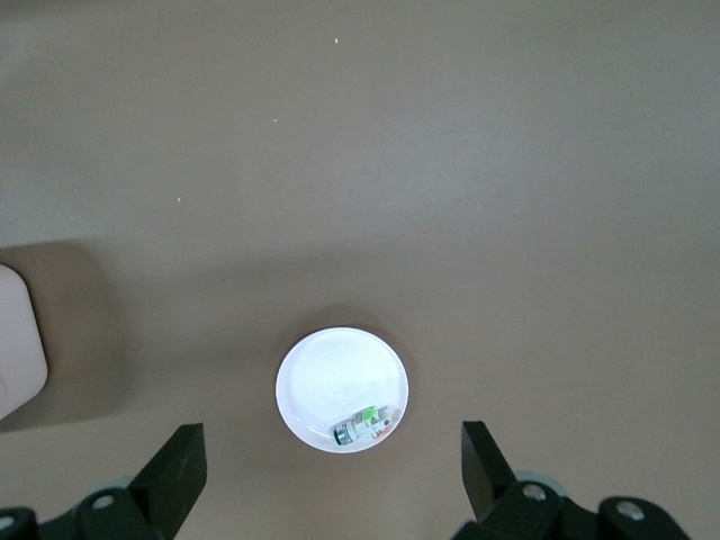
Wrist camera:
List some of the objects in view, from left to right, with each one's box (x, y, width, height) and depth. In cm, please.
1. white plastic container: [0, 266, 47, 152], 55.3 cm
2. white round plate: [276, 327, 132, 126], 61.5 cm

